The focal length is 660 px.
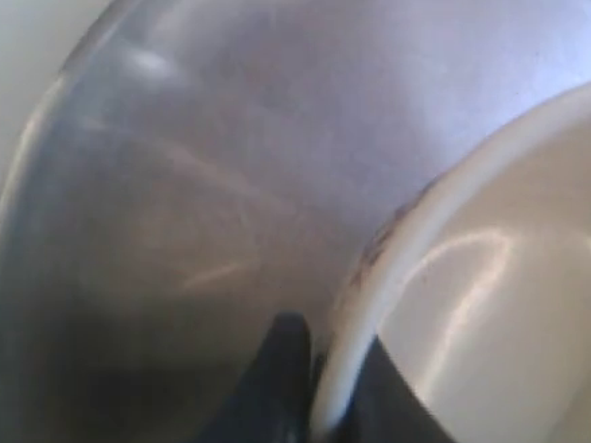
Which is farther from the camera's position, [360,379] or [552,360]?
[552,360]

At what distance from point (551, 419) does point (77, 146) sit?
5.15 inches

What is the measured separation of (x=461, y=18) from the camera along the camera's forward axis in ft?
0.555

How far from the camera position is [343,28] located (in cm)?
16.1

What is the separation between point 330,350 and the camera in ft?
0.339

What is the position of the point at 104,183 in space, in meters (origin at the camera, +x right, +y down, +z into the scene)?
(-0.042, -0.008, 0.148)

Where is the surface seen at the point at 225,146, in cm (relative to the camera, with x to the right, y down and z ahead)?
(-1.6, -1.7, 15.4)

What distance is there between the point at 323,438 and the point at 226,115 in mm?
82

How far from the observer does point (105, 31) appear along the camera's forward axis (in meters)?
0.152

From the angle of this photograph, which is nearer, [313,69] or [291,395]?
[291,395]

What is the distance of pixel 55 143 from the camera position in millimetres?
147

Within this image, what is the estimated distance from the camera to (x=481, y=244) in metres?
0.161

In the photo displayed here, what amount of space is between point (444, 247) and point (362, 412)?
7.9 centimetres

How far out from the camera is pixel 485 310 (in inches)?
6.39

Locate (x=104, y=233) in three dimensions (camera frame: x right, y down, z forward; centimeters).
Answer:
(-4.2, 0.3, 14.7)

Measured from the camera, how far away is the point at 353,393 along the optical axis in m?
0.091

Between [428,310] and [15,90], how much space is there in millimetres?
107

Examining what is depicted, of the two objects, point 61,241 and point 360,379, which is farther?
point 61,241

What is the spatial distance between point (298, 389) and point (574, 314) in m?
0.102

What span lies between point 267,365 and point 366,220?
6.9 centimetres

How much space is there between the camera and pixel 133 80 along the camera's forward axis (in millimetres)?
150
